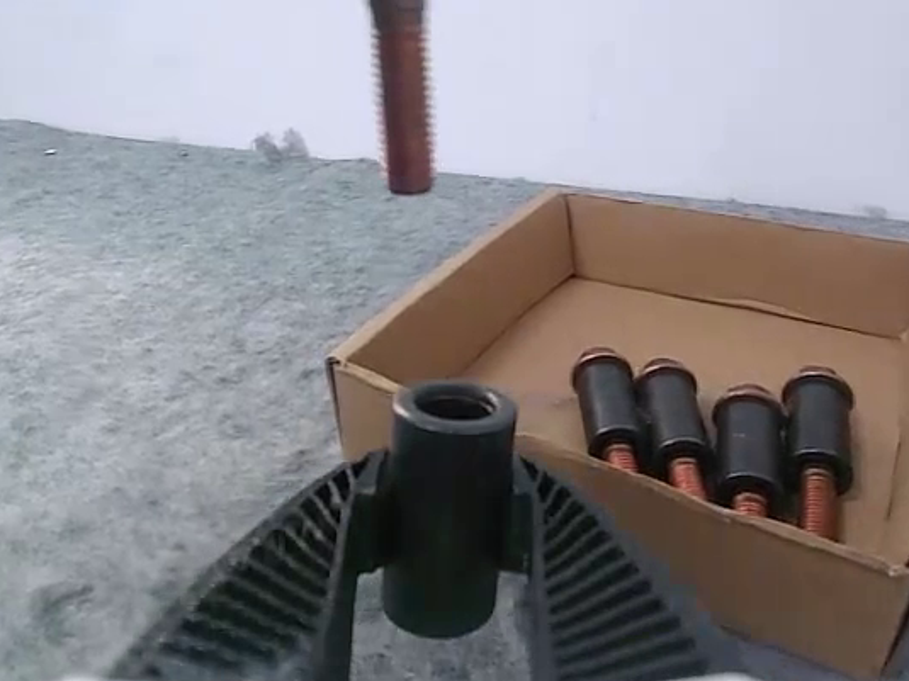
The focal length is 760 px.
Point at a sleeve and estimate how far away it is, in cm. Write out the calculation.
Location: (451, 449)
Edge pixels: (439, 638), (450, 381)
Apparent span = sqrt((450 - 439)**2 + (638 - 381)**2) = 257 px
Real span ~ 4.0 cm
Distance = focal length * real span / apparent span = 760 * 4.0 / 257 = 11.8 cm
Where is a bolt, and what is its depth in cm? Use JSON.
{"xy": [400, 58], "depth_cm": 11.6}
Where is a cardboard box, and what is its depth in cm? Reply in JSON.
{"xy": [734, 269], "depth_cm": 30.4}
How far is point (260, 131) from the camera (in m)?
0.527
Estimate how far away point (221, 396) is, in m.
0.276
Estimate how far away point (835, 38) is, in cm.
35.9
